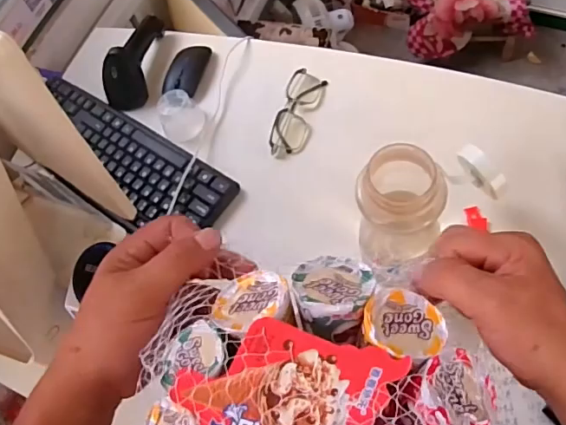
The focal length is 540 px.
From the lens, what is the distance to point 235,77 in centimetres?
76.6

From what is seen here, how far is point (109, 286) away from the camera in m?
0.315

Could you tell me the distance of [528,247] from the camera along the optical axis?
287 mm

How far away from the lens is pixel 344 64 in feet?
2.429

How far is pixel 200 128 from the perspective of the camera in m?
0.730

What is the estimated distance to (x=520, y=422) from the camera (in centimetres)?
48.7

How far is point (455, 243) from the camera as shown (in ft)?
1.005
